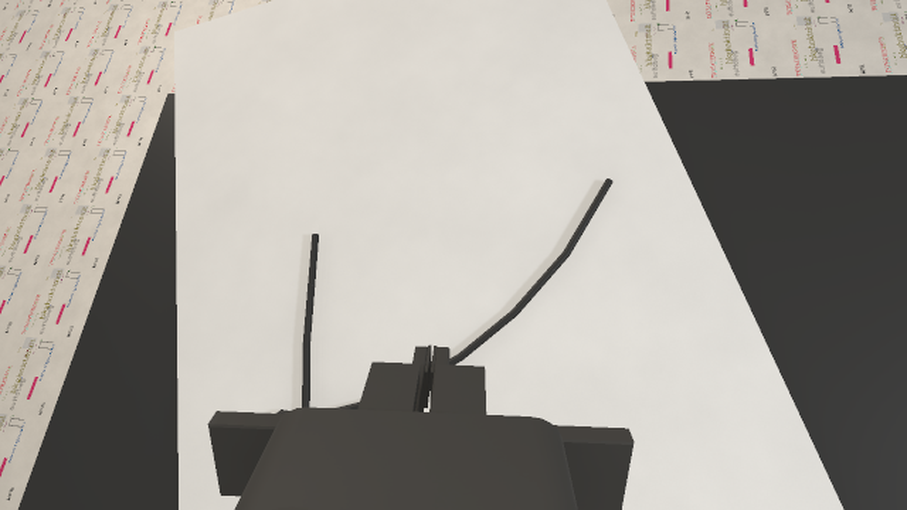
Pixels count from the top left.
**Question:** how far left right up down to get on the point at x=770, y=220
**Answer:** 187 mm right and 2 mm up

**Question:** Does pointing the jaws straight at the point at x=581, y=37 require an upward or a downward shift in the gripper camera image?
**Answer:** up

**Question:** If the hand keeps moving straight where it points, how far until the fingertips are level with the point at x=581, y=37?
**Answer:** ~266 mm

